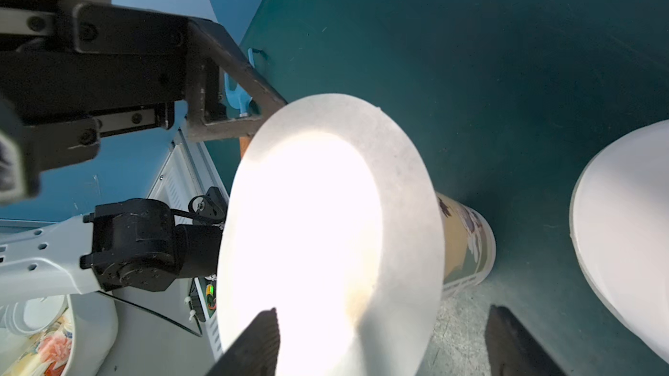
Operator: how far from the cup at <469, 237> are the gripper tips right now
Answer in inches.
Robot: around 4.7 in
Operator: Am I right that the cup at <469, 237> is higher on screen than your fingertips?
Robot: yes
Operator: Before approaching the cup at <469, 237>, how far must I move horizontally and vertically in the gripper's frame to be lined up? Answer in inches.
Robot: right 2.3 in and down 1.7 in
